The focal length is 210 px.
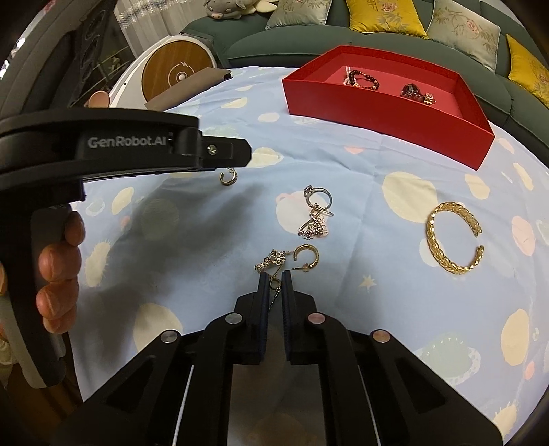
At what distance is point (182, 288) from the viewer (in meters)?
0.146

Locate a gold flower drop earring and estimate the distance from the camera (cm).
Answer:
(274, 259), 14.3 cm

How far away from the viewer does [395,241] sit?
5.21 inches

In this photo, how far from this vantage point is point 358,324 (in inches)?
4.32

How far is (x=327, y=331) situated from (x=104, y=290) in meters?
0.218

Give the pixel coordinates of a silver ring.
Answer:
[317,197]

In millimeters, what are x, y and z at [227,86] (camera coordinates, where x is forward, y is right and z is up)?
(331, -88, 255)

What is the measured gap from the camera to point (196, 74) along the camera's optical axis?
436mm

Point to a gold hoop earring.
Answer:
(307, 255)

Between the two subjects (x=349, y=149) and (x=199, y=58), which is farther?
(x=199, y=58)

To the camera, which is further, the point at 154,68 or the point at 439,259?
the point at 154,68

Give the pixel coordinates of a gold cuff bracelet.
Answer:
(449, 240)

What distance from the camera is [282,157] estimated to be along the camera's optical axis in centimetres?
20.0

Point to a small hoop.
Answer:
(228, 176)

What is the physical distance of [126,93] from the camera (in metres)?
0.663

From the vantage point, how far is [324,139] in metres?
0.202

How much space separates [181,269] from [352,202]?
0.146 metres

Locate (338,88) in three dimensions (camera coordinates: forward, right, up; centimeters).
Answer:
(17.5, 6.5, 13.5)

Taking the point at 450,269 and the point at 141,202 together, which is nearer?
the point at 450,269

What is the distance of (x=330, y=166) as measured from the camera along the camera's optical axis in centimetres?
18.2

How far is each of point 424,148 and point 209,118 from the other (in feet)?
0.951

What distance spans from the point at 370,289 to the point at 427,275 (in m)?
0.044
